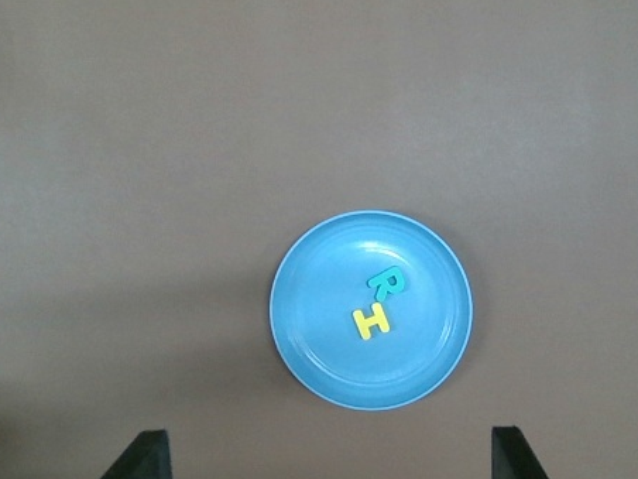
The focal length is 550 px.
Tell me the gap between the fingertips and the blue plate seen at <371, 311>. Roughly is fine.
=> Distance from the fingertips to the blue plate seen at <371, 311>: 0.38 m.
